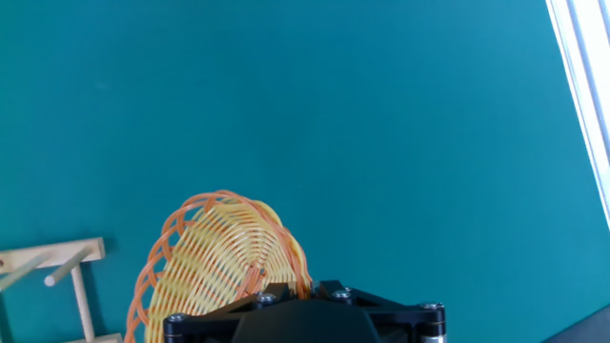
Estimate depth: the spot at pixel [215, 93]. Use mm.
Roughly 474 millimetres.

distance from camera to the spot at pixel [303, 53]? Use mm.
Roughly 481 millimetres.

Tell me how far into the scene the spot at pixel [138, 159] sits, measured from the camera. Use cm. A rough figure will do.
Roughly 47 centimetres.

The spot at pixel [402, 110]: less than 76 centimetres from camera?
Yes.

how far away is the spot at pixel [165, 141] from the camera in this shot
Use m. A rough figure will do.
Roughly 0.47 metres.

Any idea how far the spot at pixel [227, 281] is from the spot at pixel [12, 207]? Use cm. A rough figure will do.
Roughly 35 centimetres.

